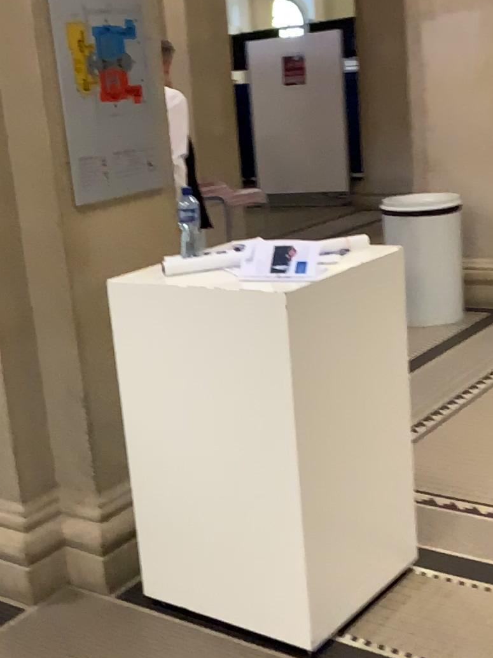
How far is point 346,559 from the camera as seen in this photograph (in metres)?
2.79

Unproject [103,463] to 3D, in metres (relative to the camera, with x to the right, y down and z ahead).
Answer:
(-0.45, 0.42, 3.15)

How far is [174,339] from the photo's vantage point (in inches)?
105

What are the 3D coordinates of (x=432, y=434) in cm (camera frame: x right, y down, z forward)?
(76, 43, 419)

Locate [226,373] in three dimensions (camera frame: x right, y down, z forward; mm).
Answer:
(-50, 112, 2597)

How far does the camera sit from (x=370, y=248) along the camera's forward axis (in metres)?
2.80

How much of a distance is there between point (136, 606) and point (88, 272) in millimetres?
1012

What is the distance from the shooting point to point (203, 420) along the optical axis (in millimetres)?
2689

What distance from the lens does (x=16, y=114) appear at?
2940mm

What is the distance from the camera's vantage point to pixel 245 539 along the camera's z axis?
2708 millimetres

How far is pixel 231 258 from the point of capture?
2831 mm

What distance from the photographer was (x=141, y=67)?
3.19 metres

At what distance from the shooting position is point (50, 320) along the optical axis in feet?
9.96
